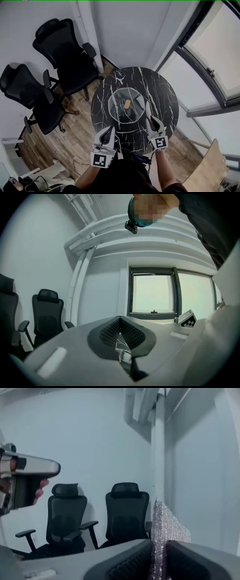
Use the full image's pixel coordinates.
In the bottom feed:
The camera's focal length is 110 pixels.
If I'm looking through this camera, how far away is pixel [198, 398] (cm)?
55.0 cm.
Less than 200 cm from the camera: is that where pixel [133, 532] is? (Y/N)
Y.
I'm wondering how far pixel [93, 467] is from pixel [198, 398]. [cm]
135.2 cm.
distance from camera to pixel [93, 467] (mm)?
1480 mm.
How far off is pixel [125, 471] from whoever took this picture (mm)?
1451 mm.
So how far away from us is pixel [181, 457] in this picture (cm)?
87.4 cm.
